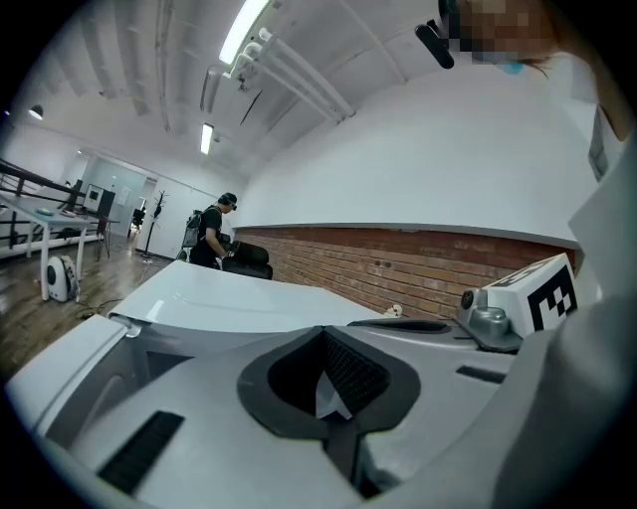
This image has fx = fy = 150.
Q1. Determine the distance from the spot at <208, 256> to the person at <211, 235>. No need to be exact. Write numbers in words.
A1. Twenty-six centimetres

Q2. How much depth separates the spot at <366, 242> from the person at <211, 235>? No need to be exact. Write numbers in words.
A2. Thirty-three centimetres

Q3. At what distance from the camera does the spot at <265, 145> appear? No need to be exact. Write numbers in words.
A3. Two hundred fifty-nine centimetres

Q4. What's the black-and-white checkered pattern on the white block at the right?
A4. A fiducial marker

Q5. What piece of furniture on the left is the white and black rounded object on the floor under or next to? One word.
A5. Table

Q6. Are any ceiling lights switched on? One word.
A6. Yes

